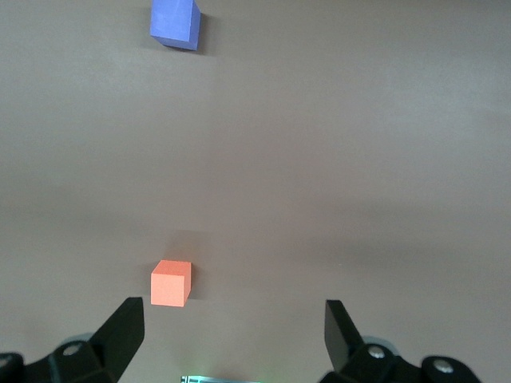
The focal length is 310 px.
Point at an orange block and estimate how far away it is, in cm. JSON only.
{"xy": [172, 283], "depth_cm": 55.9}
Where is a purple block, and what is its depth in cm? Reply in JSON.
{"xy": [175, 23], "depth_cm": 45.9}
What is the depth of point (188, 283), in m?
0.598
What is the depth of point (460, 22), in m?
0.513
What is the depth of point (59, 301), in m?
0.632
